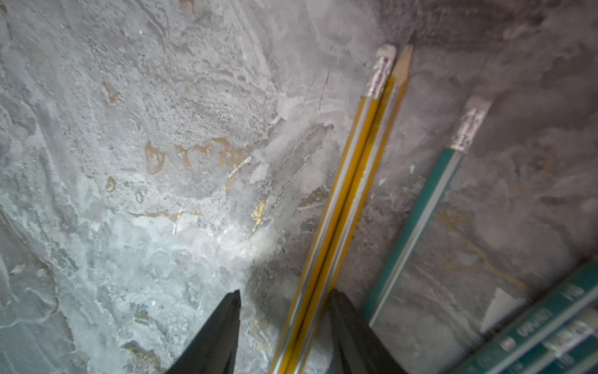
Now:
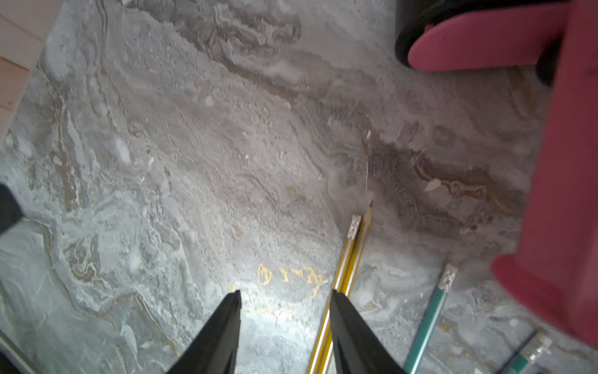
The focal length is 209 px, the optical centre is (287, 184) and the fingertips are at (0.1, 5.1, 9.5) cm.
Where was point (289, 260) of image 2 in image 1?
[189, 130]
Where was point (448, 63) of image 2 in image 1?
out of view
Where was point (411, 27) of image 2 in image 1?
out of view
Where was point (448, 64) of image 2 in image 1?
out of view
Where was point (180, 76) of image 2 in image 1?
out of view
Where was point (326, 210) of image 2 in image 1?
[247, 30]
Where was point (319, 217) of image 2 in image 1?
[236, 45]
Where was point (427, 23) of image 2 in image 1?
out of view
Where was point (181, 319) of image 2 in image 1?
[52, 233]
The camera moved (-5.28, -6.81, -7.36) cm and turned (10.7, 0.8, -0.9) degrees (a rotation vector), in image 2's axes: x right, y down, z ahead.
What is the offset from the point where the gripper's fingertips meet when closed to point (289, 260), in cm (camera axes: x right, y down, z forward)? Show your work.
In image 1: (189, 130)
Lens distortion: small
With the camera's turn undone = (189, 130) rotated by (-10.7, -0.8, 0.9) degrees = (189, 168)
Parallax in x = 189 − 289 = -100 px
Pixels from centre = 189 − 287 = -98 px
Depth = (focal length × move right − pixels from centre × move ahead) / parallax = (209 × (-5.28) − (-98) × (-7.36)) / (-100) = (-1103.52 − 721.28) / (-100) = -1824.8 / (-100) = 18.2 cm
Right of the camera ≈ 0.2 cm
Down from the camera ≈ 6.2 cm
Offset = (right, down, depth) − fingertips = (0.2, 6.2, 18.2) − (0.1, 5.1, 9.5) = (0.1, 1.1, 8.7) cm
Would closing now pinch that exact spot? no
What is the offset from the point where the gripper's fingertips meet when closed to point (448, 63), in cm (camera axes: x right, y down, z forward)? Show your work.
In image 1: out of view, so can't triangulate
Depth by eye ≈ 15.9 cm
Right of the camera ≈ 12.3 cm
Down from the camera ≈ -8.6 cm
Offset = (right, down, depth) − fingertips = (12.3, -8.6, 15.9) − (0.1, 5.1, 9.5) = (12.2, -13.7, 6.4) cm
Would closing now pinch that exact spot? no
